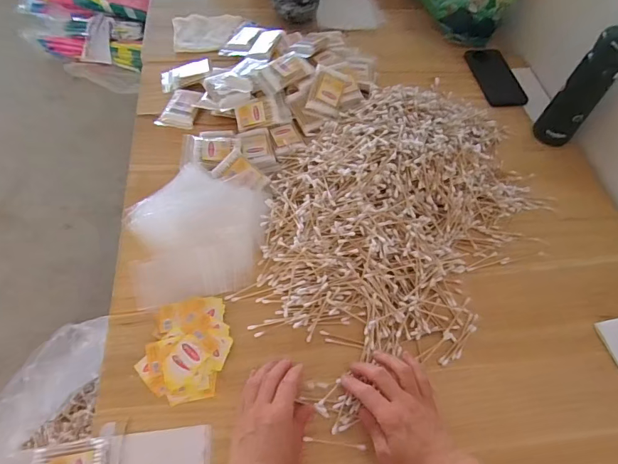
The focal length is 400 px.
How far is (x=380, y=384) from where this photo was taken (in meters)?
0.43

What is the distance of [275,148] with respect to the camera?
25.11 inches

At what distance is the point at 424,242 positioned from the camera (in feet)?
1.74

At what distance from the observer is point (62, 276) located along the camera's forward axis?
3.541ft

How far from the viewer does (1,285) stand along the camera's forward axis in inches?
42.31

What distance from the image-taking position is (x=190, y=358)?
46.7 centimetres

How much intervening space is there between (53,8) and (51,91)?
0.31m

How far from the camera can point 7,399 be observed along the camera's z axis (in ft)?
2.27

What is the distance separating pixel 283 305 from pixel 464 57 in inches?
23.86

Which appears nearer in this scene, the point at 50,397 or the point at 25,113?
the point at 50,397

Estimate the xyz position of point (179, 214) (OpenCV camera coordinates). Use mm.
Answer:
(-172, -23, 535)

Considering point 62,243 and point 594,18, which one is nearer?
point 594,18

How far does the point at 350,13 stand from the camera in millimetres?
850

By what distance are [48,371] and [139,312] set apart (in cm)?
38.5

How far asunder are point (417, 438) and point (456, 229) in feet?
0.96

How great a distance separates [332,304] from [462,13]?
0.65 metres

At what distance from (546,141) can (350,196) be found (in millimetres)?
375

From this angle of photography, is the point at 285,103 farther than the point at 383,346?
Yes

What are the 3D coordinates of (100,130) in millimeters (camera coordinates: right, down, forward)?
(-770, -374, 1486)

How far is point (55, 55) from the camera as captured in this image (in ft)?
4.70

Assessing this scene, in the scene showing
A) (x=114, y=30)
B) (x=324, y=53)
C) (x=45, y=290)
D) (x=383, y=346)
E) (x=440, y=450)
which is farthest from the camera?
(x=114, y=30)

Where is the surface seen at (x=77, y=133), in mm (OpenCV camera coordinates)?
(-863, -368, 1502)

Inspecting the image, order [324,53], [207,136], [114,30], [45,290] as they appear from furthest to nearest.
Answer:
1. [114,30]
2. [45,290]
3. [324,53]
4. [207,136]
